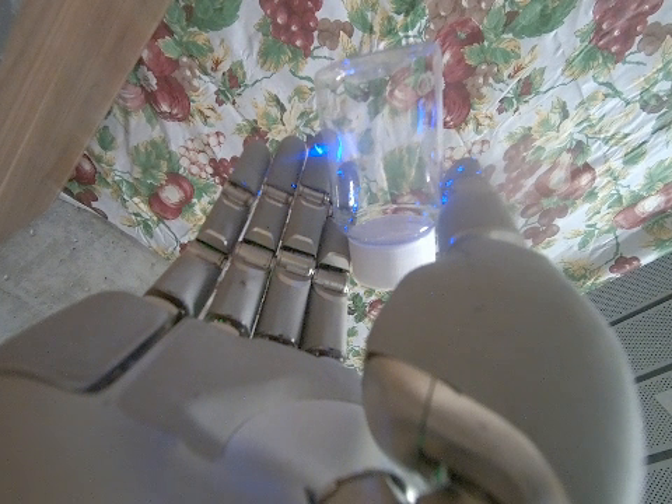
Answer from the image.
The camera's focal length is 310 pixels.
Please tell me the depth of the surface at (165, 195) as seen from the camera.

542mm

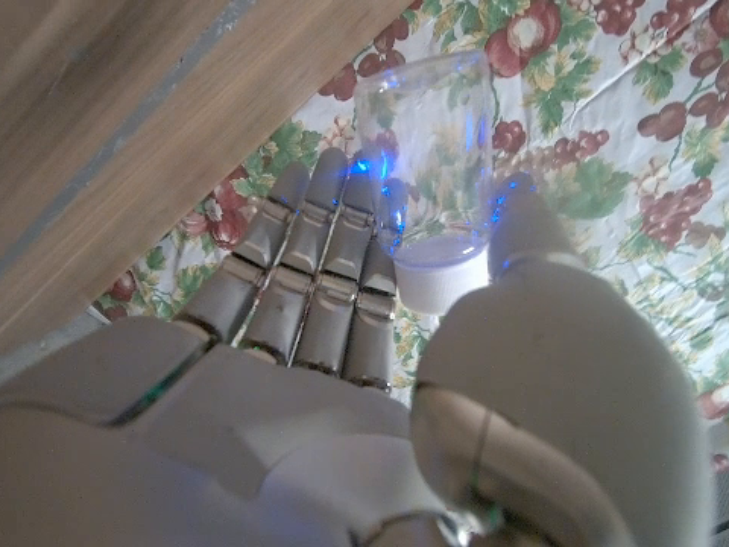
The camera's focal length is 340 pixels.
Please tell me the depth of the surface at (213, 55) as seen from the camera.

228mm

